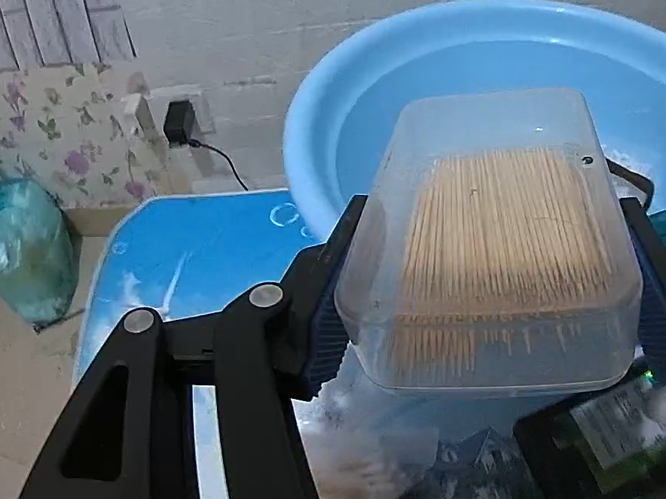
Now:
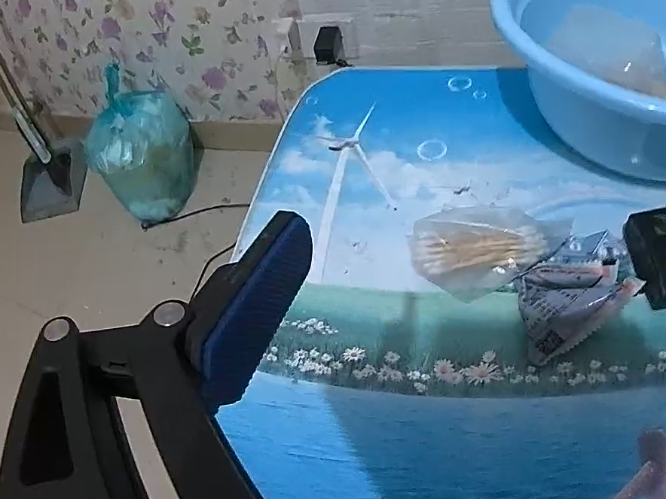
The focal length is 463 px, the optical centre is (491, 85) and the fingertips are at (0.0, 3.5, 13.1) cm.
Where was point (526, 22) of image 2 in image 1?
[346, 141]
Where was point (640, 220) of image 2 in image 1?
[533, 426]
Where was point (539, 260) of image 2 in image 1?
[400, 497]
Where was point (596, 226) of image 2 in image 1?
[472, 426]
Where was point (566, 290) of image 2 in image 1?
out of view
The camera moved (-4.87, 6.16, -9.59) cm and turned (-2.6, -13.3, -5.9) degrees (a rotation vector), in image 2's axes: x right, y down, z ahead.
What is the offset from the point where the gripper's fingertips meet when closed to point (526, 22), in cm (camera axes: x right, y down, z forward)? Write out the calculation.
In image 1: (346, 141)
Lens distortion: small
Without the rotation = (346, 141) rotated by (2.6, 13.3, 5.9) degrees = (454, 109)
Disparity in y = 109 − 22 = 87 px
Pixels from centre = 109 − 85 = 24 px
Depth = (focal length × move down − pixels from centre × move ahead) ÷ disparity = (463 × 6.16 − 24 × (-9.59)) ÷ 87 = (2852.08 − (-230.16)) ÷ 87 = 3082.24 ÷ 87 = 35.4 cm
Right of the camera = (x − centre x) × depth ÷ focal length = (526 − 491) × 35.4 ÷ 463 = 2.7 cm
Down from the camera = (y − centre y) × depth ÷ focal length = (22 − 85) × 35.4 ÷ 463 = -4.8 cm
Offset = (right, down, depth) − fingertips = (2.7, -4.8, 35.4) − (0.0, 3.5, 13.1) = (2.7, -8.3, 22.3) cm
Is that point where the fingertips would close? no
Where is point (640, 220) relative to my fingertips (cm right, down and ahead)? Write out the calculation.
In image 1: (533, 426)
Lens distortion: too large to triangulate
Depth by eye ≈ 25.2 cm
Right of the camera ≈ 8.7 cm
Down from the camera ≈ 7.9 cm
Offset = (right, down, depth) − fingertips = (8.7, 7.9, 25.2) − (0.0, 3.5, 13.1) = (8.7, 4.4, 12.1) cm
Is that point where the fingertips would close? no
